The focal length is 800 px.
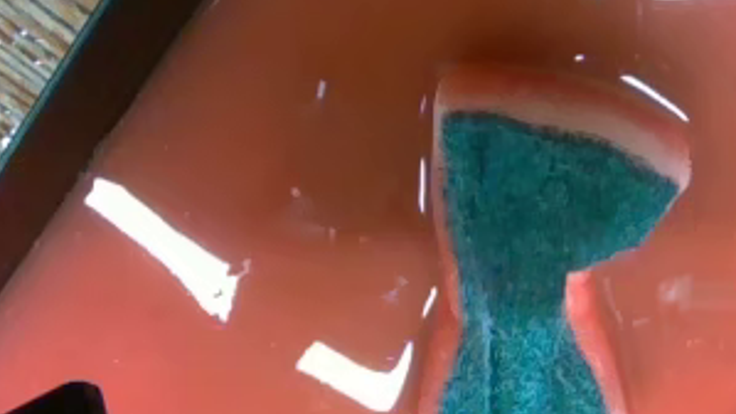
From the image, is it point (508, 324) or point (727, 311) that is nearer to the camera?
point (508, 324)

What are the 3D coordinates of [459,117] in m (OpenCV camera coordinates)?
(0.017, -0.017, 0.147)

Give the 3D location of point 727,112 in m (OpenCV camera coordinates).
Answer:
(0.078, -0.020, 0.163)

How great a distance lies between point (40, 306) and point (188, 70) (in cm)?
7.1

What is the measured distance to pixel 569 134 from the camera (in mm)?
142

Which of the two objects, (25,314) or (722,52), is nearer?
(722,52)

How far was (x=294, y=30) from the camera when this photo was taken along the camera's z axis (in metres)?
0.17

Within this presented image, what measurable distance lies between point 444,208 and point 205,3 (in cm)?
6.4

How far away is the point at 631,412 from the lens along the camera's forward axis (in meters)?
0.20

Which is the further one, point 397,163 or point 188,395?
point 188,395

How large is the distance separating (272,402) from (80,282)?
5.4 cm

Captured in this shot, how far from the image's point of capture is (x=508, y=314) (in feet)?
0.53

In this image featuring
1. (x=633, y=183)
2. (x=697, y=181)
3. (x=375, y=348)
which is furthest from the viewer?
(x=375, y=348)

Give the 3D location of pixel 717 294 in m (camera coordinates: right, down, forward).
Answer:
(0.083, 0.021, 0.182)

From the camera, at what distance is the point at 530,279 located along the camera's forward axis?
0.513 ft

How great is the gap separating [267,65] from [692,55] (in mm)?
90

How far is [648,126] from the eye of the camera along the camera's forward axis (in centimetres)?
16.7

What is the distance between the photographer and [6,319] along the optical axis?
0.680ft

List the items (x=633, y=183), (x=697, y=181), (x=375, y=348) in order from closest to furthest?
1. (x=633, y=183)
2. (x=697, y=181)
3. (x=375, y=348)

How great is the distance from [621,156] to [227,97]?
84 millimetres

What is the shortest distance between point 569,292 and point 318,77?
0.07m

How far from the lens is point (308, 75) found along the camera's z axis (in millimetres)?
172

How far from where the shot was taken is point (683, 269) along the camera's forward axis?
0.593 ft
